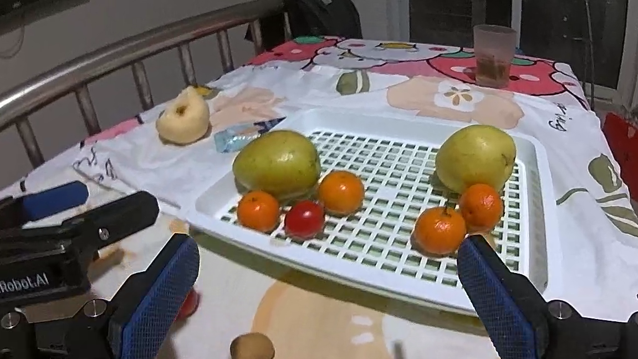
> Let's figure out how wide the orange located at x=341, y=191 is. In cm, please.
Roughly 4.0 cm
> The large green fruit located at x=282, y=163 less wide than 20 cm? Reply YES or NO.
YES
